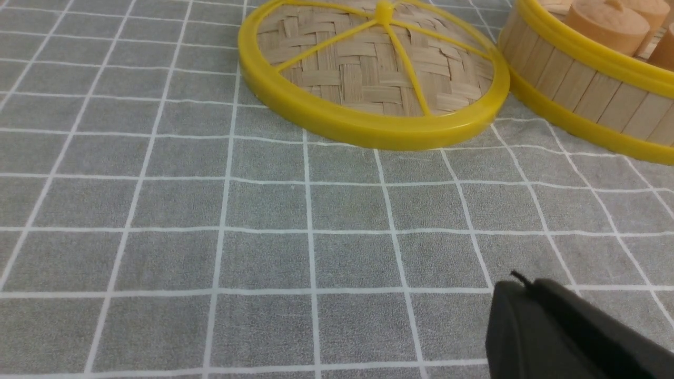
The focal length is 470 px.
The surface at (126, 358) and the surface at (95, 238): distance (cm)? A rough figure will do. Estimated: 7 centimeters.
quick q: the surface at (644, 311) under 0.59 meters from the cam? Yes
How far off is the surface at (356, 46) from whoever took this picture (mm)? 346 millimeters.
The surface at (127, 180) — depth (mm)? About 264 millimeters.
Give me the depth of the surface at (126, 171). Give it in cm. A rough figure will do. 27 centimeters from the camera.
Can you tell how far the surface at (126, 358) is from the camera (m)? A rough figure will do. 0.20 meters or so.
